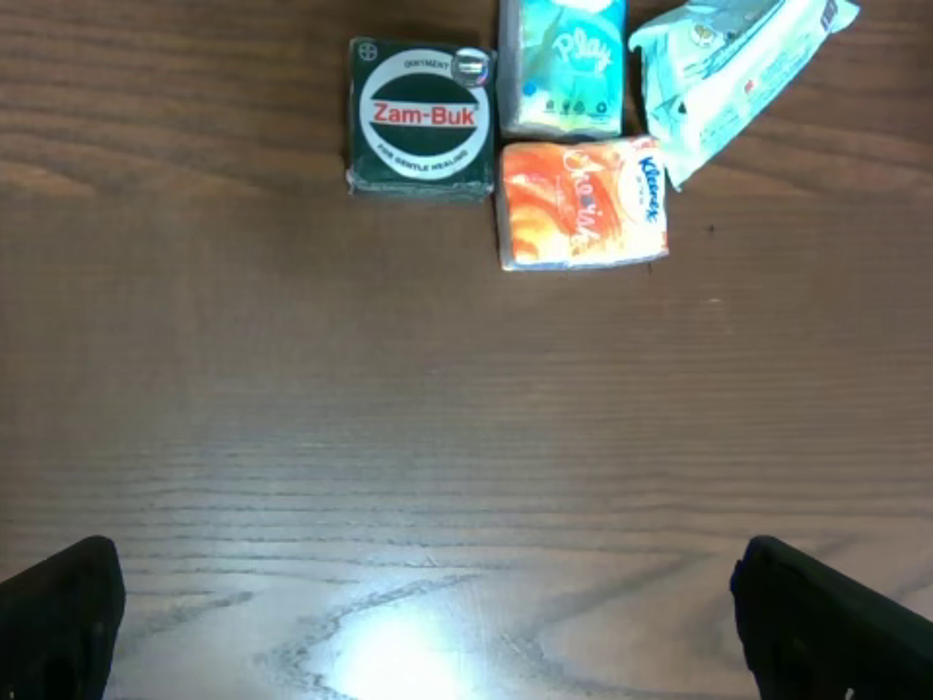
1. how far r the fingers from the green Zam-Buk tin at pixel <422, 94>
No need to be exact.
The fingertips are 23 centimeters from the green Zam-Buk tin at pixel <422, 94>.
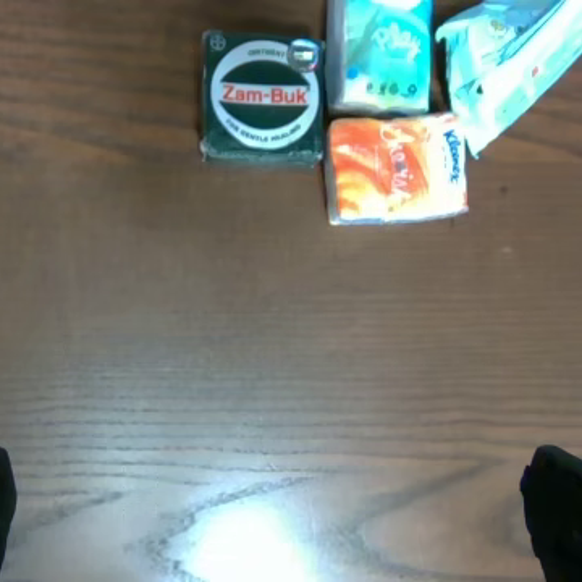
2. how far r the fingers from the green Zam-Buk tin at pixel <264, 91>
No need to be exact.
The fingertips are 22 centimeters from the green Zam-Buk tin at pixel <264, 91>.
